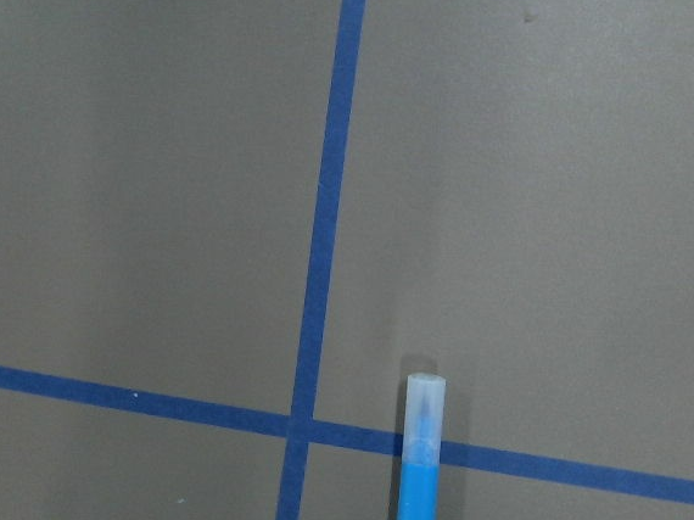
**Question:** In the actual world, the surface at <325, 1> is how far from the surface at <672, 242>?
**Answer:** roughly 179 millimeters

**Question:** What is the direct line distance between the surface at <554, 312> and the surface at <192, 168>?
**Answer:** roughly 168 millimeters

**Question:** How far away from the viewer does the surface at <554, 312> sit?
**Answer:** roughly 238 millimeters

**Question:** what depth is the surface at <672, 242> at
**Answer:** roughly 234 millimeters

